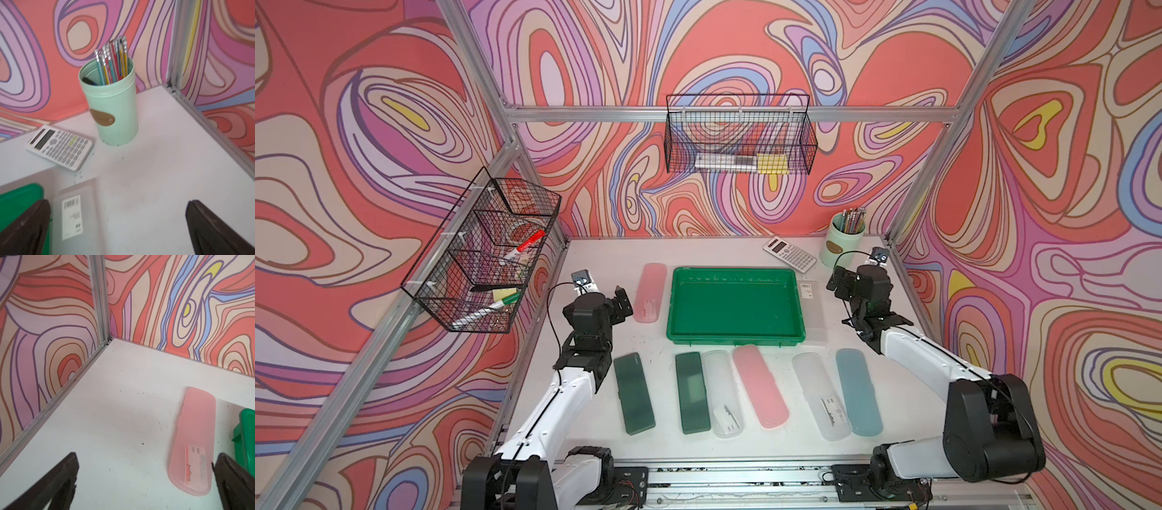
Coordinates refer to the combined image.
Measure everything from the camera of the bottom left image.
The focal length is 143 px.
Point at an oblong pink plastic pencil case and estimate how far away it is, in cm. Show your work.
Pixel: (195, 438)
Edges: (188, 493), (194, 387)
Size in pixels = √((194 - 188)² + (493 - 387)²) = 106 px
True size ≈ 21.6 cm
Distance = focal length · true size / size in pixels = 143 · 21.6 / 106 = 29.1 cm
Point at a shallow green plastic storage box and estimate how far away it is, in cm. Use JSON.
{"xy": [242, 422], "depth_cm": 27.3}
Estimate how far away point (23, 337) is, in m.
0.271
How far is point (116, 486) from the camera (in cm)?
23.9
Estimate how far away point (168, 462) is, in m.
0.271
